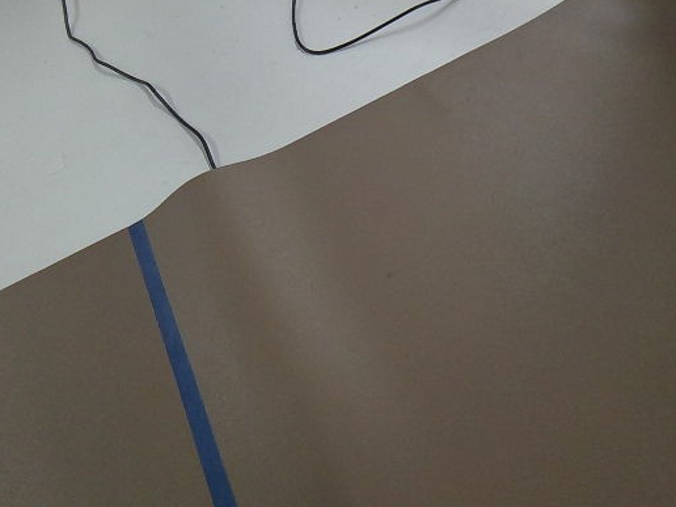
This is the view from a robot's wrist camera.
Measure how far pixel (121,256) and pixel (431,125) are from each other. (in mm) No need to be exact. Don't use digits. -> two hundred four millimetres
What's the z-distance of pixel (375,303) from the camera in mm? No need to be exact. Don't use digits. -> three hundred twenty millimetres
How far into the scene is pixel (169,367), counting from the camera in mm? No need to be exact. Don't use digits. -> three hundred thirty millimetres
